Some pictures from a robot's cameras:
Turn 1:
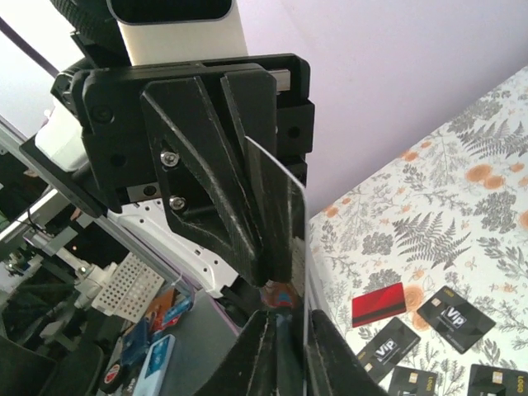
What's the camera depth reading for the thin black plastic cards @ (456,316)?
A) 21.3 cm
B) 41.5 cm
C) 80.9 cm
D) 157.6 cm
B)

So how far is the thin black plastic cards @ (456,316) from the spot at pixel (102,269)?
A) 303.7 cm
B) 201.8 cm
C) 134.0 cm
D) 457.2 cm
C)

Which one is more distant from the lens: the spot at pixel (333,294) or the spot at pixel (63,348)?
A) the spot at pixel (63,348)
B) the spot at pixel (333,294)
A)

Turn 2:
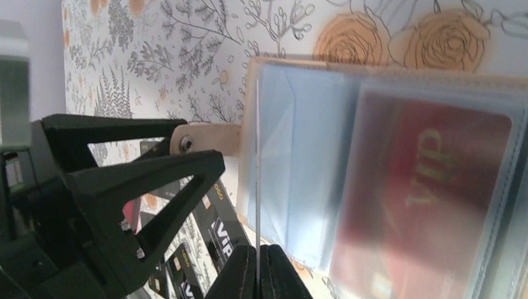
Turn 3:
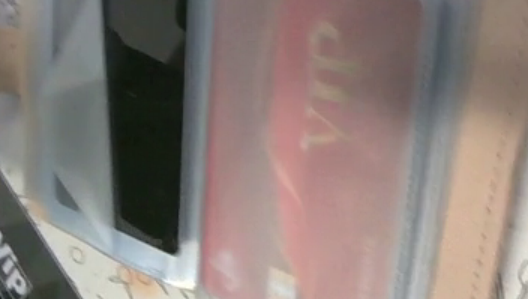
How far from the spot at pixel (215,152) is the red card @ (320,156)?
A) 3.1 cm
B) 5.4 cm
A)

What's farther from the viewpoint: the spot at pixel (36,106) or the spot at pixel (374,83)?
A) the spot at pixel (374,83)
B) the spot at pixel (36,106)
B)

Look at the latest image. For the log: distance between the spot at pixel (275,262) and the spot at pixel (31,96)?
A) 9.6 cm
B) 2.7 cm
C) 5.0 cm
A)

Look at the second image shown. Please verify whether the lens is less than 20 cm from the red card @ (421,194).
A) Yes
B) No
A)

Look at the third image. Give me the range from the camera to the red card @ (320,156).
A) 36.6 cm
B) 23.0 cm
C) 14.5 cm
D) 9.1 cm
C)

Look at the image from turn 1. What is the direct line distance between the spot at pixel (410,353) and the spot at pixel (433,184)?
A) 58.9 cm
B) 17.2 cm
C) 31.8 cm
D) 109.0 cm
C)

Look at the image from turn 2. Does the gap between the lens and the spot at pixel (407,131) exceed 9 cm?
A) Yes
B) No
A)

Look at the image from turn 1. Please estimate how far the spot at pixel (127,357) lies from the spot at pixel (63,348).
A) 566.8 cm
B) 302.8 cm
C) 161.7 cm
C)

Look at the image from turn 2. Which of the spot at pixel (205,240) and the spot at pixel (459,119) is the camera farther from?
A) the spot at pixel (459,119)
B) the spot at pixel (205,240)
B)

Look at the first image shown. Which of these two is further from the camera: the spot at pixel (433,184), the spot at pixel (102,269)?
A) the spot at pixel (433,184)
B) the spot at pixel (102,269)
B)

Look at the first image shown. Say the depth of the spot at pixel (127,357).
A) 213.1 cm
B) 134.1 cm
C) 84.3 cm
C)

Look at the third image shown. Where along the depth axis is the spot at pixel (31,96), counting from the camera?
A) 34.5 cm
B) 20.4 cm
B)

